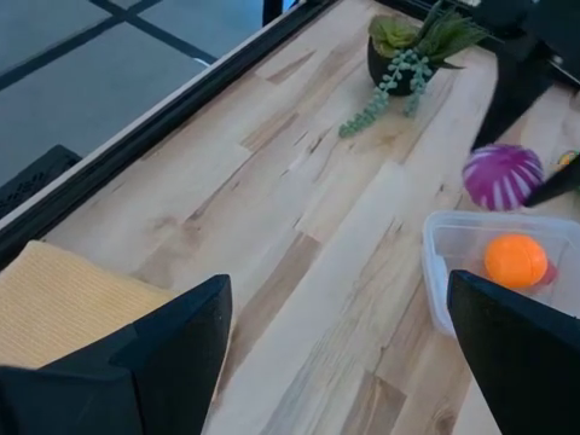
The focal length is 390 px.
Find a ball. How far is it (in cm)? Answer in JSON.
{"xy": [504, 168], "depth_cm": 27.7}
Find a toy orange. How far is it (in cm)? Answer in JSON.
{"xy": [514, 259], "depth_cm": 36.5}
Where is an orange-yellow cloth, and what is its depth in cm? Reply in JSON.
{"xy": [54, 302], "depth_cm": 30.6}
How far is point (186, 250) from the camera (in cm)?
38.1
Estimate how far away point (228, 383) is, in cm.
32.1
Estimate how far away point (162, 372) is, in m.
0.066
